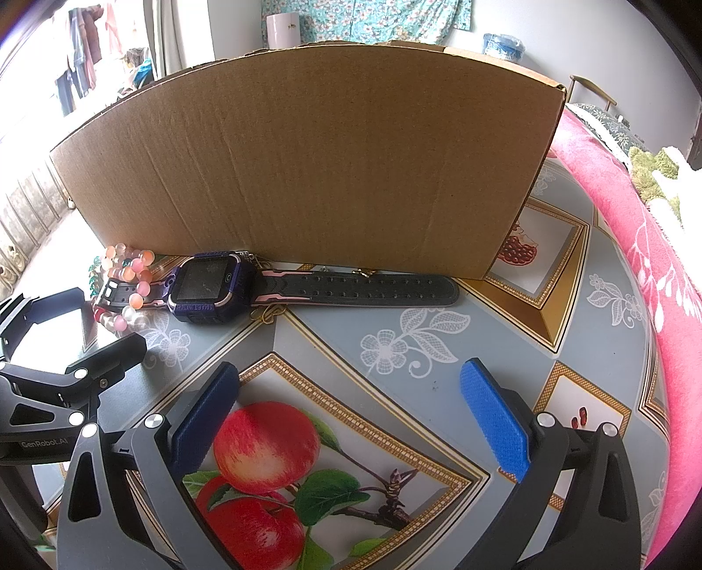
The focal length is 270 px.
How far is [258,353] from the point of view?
0.136 m

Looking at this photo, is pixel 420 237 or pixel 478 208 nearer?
pixel 478 208

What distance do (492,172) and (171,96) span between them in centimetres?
14.0

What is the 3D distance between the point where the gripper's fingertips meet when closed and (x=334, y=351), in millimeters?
13

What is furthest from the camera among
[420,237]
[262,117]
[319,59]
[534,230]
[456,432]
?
[534,230]

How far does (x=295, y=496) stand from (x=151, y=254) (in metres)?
0.195

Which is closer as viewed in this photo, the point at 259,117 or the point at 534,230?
the point at 259,117

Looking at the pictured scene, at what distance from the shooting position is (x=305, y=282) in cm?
15.0

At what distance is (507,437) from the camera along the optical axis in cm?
6.8

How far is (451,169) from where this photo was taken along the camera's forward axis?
9.7 centimetres

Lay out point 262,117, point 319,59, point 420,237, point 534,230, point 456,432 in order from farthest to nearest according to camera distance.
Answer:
point 534,230 > point 420,237 > point 456,432 > point 262,117 > point 319,59

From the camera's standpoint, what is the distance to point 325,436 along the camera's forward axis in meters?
0.111

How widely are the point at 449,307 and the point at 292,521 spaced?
138 millimetres

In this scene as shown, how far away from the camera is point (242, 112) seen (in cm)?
8.5

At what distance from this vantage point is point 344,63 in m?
0.067

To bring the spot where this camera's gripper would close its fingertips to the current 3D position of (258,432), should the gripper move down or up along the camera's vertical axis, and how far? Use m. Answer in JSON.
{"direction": "down", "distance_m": 0.028}

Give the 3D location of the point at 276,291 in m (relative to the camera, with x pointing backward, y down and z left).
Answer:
(-0.147, 0.000, 0.040)

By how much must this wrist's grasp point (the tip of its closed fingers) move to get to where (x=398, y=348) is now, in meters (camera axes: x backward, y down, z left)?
(-0.007, -0.008, -0.024)

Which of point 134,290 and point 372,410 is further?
point 134,290

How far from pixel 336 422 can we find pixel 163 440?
3.03 inches

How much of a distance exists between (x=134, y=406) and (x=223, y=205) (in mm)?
131

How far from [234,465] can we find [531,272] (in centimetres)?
21.1

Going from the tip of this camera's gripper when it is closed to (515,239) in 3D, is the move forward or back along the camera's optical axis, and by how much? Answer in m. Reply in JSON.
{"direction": "forward", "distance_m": 0.048}

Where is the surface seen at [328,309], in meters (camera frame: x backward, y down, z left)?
(-0.151, 0.009, 0.011)

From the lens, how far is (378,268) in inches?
6.35

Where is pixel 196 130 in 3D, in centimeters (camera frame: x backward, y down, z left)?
(-9.2, -7.3, 6.8)

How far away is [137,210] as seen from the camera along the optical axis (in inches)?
5.41
